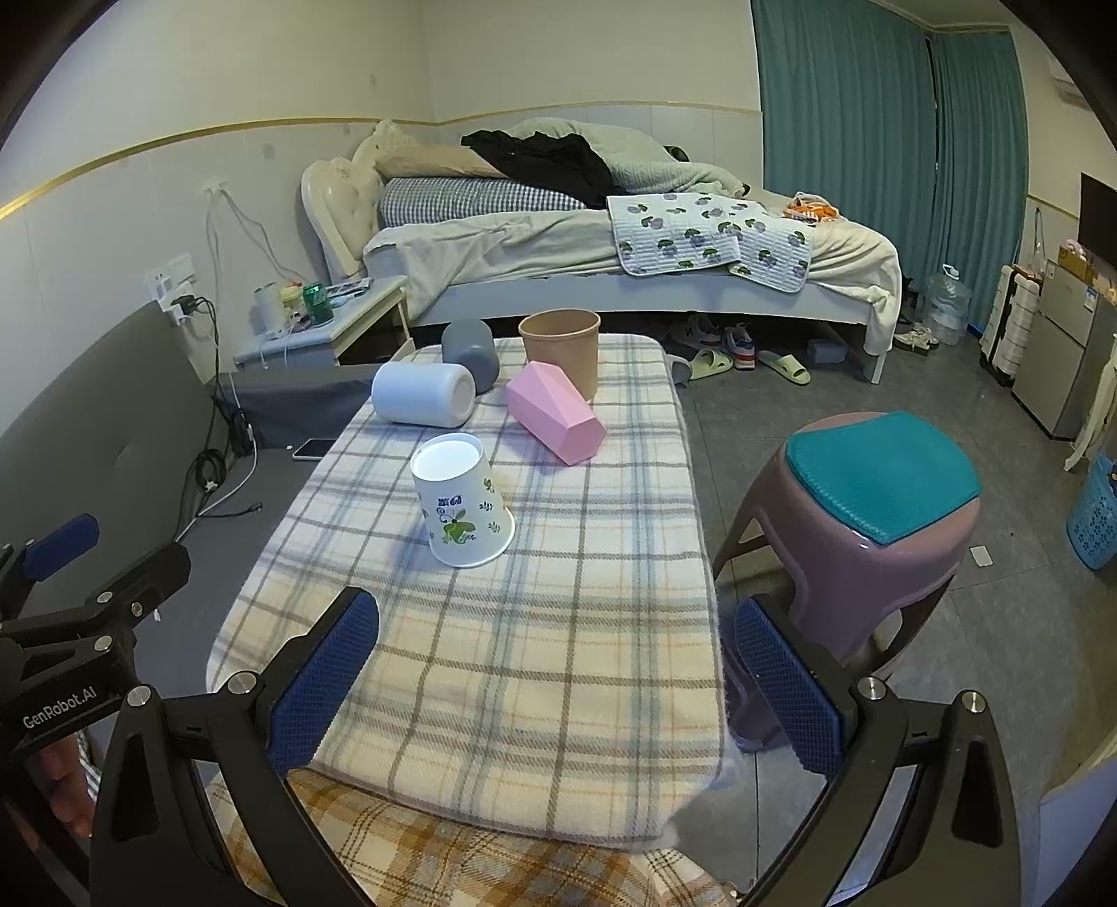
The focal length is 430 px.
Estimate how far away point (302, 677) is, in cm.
6.6
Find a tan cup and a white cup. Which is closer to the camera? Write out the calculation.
Tan cup: at (560, 338), depth: about 41.6 cm
White cup: at (471, 527), depth: about 29.7 cm
Depths: 29.7 < 41.6
Answer: white cup
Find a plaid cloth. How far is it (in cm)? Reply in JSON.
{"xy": [541, 691], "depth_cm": 23.6}
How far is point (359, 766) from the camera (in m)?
0.194
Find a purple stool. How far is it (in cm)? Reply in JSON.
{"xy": [851, 580], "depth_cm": 35.7}
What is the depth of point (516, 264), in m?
1.297
